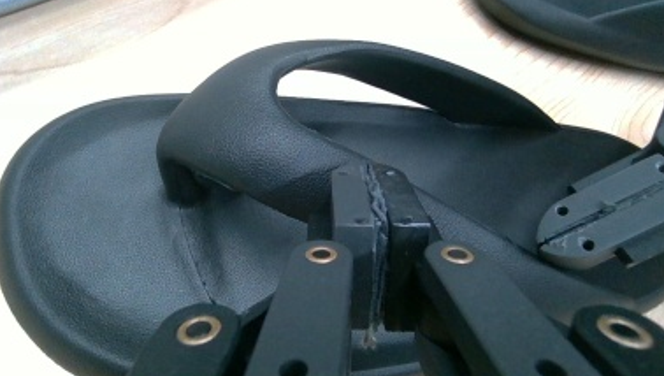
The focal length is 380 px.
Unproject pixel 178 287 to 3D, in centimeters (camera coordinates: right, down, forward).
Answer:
(-4.3, 2.8, 10.7)

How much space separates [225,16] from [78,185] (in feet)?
0.390

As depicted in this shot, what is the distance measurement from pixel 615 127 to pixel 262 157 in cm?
24.1

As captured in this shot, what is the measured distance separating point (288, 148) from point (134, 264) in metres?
0.056

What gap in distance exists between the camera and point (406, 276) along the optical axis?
0.079 metres

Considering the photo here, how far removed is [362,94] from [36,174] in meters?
0.140

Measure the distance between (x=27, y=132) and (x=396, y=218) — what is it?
150 millimetres

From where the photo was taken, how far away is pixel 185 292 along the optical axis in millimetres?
107

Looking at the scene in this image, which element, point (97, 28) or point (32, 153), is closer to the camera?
point (32, 153)

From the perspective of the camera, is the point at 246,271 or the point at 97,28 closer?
the point at 246,271

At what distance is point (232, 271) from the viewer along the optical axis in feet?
0.380

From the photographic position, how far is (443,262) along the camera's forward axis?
0.215 ft

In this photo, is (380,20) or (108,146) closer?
(108,146)

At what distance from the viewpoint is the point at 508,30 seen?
9.76 inches

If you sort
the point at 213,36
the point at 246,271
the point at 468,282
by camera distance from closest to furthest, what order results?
the point at 468,282 < the point at 246,271 < the point at 213,36

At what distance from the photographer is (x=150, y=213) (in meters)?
0.119

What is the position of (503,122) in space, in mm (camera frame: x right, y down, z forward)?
(73, -28, 162)

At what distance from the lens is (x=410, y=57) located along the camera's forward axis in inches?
4.87

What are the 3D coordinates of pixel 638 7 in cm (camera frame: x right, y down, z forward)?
(18.0, -10.6, 22.5)

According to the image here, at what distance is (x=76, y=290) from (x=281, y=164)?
63 mm

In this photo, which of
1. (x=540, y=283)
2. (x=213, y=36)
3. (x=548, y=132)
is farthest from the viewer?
(x=213, y=36)

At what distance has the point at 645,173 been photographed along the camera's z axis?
0.105 m

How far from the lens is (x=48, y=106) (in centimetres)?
15.1
